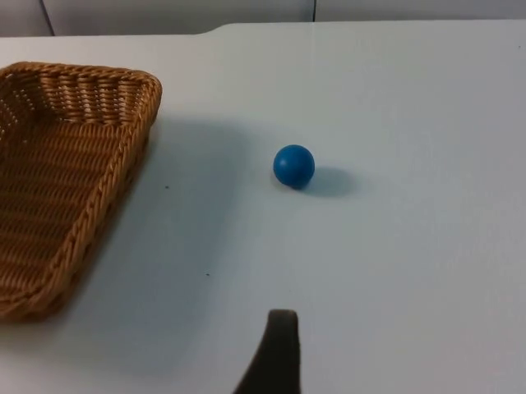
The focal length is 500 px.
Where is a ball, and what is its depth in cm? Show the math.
Pixel: (293, 164)
Edges: (284, 185), (303, 147)
Size in pixels = √((303 - 284)² + (185 - 147)²) = 42 px
Real size ≈ 4.3 cm
Depth = focal length × real size / size in pixels = 500 × 4.3 / 42 = 51.2 cm
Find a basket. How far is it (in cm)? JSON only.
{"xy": [66, 164], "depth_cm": 53.6}
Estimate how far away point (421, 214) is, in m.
0.501
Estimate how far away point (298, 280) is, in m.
0.452
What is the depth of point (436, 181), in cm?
53.0
